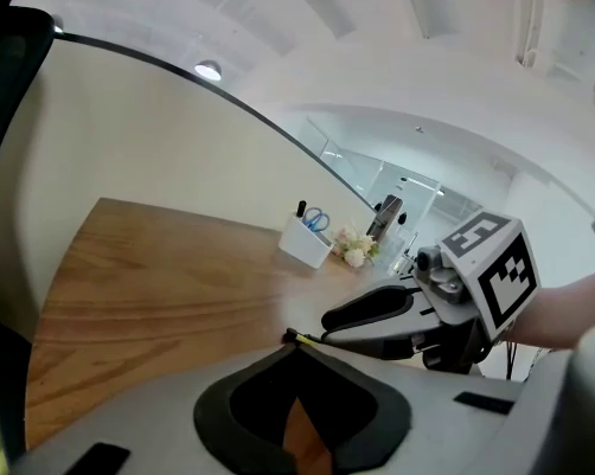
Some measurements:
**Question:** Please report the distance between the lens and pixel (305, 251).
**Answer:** ~40.4 centimetres

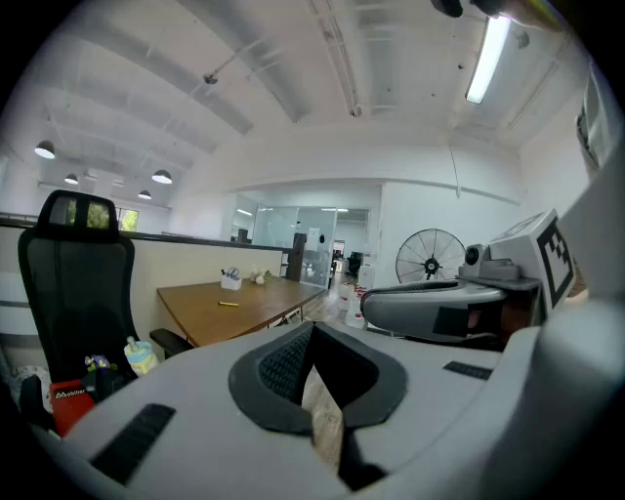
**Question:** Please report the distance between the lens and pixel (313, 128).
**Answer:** ~232.8 centimetres

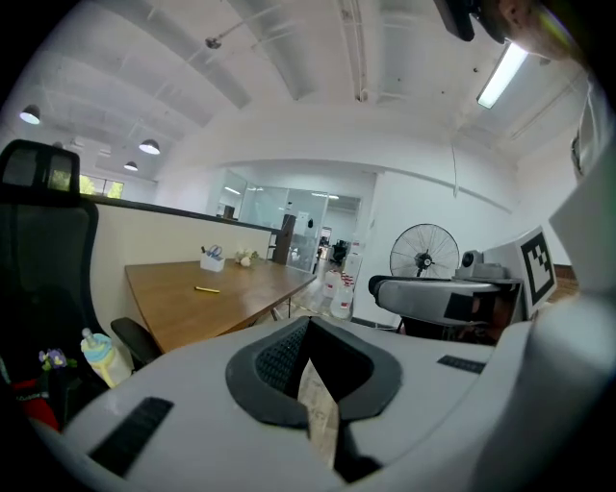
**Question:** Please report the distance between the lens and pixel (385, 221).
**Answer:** ~171.6 centimetres

